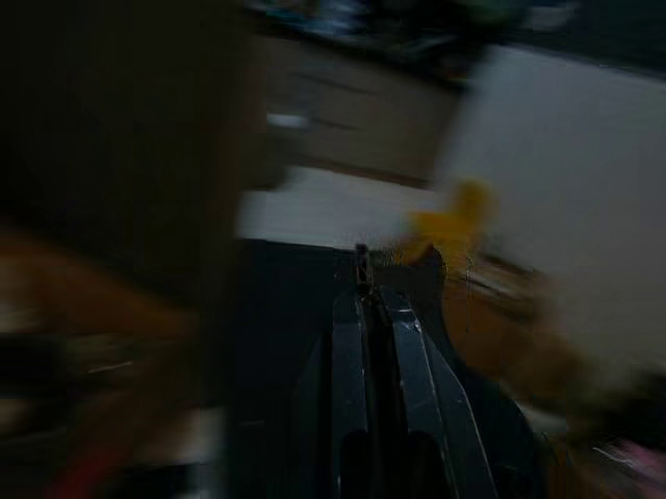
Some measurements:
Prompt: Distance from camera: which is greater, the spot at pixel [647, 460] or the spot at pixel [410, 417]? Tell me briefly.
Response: the spot at pixel [647, 460]

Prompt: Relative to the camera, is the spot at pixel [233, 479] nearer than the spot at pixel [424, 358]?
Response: no

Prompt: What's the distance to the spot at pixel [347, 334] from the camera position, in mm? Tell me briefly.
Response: Estimated at 82 mm.

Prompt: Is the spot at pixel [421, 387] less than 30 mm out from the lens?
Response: no

